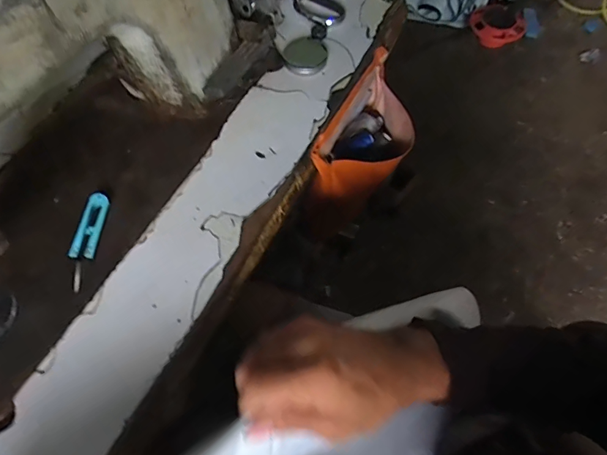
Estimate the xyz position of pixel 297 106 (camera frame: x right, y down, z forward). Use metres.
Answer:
(-0.008, -0.142, 0.507)

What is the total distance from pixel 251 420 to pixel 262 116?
1.106 feet

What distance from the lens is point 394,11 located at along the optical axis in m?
0.601

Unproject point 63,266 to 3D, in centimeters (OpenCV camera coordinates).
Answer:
(-23.3, 3.8, 42.1)

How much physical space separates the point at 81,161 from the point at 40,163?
4.4cm

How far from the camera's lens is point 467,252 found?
46.28 inches

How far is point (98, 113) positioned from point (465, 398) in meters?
0.506

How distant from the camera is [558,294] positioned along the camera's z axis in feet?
3.939

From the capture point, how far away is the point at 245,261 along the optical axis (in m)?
0.427

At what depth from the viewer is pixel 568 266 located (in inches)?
47.70

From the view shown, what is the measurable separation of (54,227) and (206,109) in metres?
0.212

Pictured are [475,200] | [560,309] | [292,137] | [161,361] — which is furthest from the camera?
[475,200]

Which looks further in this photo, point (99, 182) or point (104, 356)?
point (99, 182)

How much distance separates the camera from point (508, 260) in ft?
3.922

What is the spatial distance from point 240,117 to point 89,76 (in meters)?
0.210

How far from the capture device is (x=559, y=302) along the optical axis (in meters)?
1.194

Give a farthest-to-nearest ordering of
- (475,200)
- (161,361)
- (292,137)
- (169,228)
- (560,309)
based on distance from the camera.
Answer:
(475,200)
(560,309)
(292,137)
(169,228)
(161,361)

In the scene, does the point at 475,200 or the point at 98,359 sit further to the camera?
the point at 475,200

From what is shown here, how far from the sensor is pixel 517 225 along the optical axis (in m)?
1.185

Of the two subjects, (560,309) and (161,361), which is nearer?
(161,361)

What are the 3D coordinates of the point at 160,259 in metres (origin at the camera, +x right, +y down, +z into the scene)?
(-0.138, 0.031, 0.419)

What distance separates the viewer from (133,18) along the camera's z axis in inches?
14.65

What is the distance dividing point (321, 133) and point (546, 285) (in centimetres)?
100.6
